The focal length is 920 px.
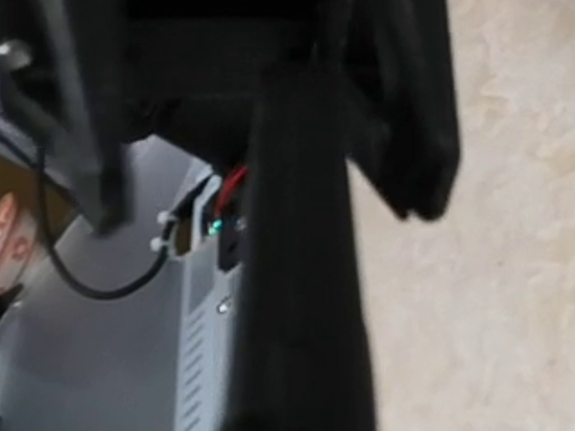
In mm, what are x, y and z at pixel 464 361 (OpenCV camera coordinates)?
(64, 53, 329)

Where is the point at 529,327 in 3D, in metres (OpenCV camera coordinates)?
(0.083, 0.038, 0.308)

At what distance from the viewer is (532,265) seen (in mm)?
321

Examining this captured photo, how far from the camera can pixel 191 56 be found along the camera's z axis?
19.6 centimetres

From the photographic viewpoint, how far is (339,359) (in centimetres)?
7.4

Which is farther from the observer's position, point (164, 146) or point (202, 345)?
point (164, 146)

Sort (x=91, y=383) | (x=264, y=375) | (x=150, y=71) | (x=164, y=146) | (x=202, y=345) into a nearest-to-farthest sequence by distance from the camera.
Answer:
(x=264, y=375)
(x=150, y=71)
(x=202, y=345)
(x=91, y=383)
(x=164, y=146)

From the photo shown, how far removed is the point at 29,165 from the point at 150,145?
0.107 meters

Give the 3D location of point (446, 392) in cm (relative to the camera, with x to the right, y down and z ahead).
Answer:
(5.8, 6.5, 33.0)

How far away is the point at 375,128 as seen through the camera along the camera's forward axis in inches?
6.40

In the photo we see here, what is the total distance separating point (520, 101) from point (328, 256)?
0.991 ft

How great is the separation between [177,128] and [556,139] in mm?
265

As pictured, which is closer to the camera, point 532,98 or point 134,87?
point 134,87

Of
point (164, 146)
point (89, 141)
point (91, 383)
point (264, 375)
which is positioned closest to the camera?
point (264, 375)

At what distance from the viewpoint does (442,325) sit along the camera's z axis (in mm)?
350

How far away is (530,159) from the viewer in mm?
348

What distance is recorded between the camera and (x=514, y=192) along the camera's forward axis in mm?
348

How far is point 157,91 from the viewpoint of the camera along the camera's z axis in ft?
0.657

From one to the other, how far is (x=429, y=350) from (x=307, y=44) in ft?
0.595

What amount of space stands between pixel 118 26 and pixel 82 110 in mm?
16

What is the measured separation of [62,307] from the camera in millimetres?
796

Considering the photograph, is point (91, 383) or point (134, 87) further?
point (91, 383)
